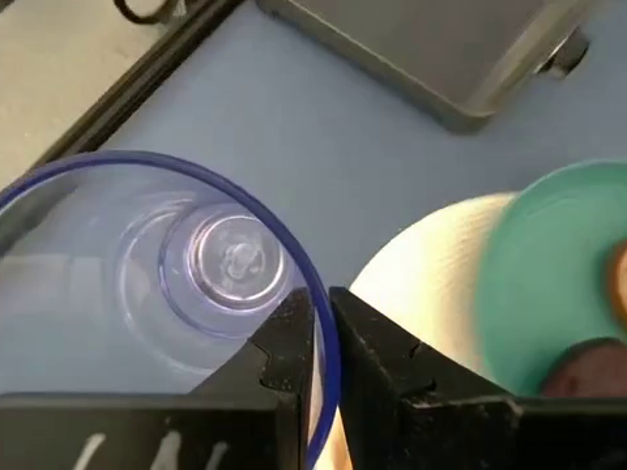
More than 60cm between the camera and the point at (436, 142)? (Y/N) N
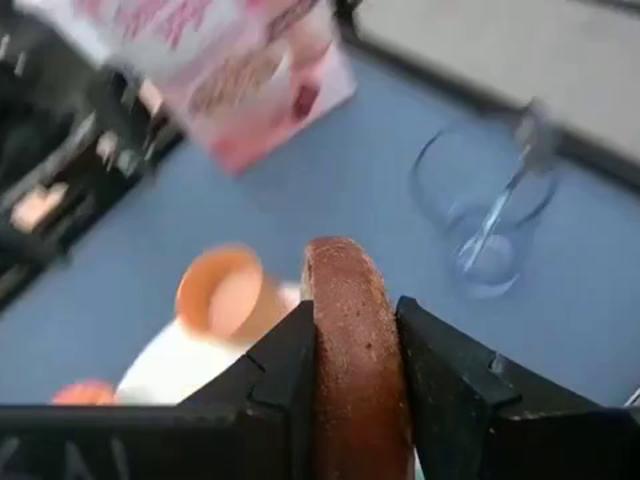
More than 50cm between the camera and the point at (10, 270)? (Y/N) Y
